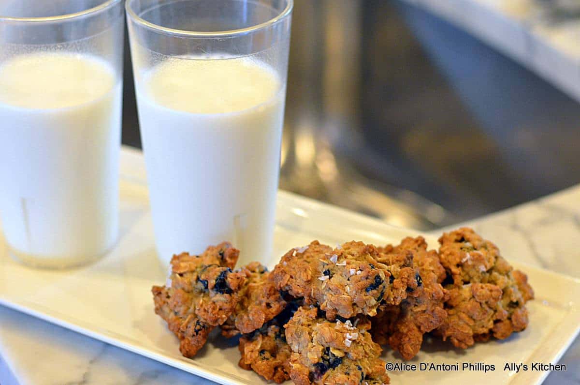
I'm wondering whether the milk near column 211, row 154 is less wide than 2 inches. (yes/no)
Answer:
no
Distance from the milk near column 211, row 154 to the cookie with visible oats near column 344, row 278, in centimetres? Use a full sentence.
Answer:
Measured in 3D, the distance from the cookie with visible oats near column 344, row 278 to the milk near column 211, row 154 is 10.0 centimetres.
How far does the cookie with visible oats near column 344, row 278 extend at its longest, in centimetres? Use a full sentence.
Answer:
Measured along its longest side, the cookie with visible oats near column 344, row 278 is about 6.6 centimetres.
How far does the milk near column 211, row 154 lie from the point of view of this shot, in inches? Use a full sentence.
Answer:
The distance from the camera to the milk near column 211, row 154 is 20.6 inches.
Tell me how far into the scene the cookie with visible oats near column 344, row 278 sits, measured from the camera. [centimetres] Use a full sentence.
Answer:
Measured from the camera, the cookie with visible oats near column 344, row 278 is 47.1 centimetres away.
